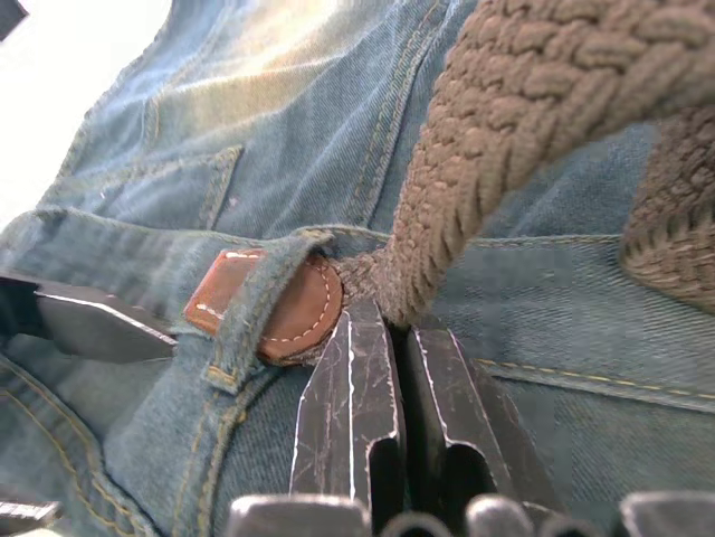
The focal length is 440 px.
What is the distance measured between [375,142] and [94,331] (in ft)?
0.401

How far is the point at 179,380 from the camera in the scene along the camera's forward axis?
128 millimetres

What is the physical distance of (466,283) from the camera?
11.1 centimetres

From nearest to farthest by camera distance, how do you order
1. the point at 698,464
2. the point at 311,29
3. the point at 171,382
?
the point at 698,464, the point at 171,382, the point at 311,29

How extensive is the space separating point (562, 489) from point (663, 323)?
3.9cm

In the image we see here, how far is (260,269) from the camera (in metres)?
0.125

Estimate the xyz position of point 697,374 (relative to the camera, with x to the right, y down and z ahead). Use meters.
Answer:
(0.067, 0.021, 0.086)

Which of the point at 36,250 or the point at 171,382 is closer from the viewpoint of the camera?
the point at 171,382

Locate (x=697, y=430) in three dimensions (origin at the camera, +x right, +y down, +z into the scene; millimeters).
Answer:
(64, 31, 82)

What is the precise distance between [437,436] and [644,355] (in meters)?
0.056

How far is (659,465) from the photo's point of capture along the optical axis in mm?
82

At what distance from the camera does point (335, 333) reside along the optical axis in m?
0.078

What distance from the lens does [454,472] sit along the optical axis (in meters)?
0.061

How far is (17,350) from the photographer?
0.185 m

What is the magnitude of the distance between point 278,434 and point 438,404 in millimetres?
56

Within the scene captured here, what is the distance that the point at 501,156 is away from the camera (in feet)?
0.194

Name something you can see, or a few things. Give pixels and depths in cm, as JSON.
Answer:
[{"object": "dark brown braided belt", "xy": [525, 101], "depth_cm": 5.8}]

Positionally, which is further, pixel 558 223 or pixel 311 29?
pixel 311 29
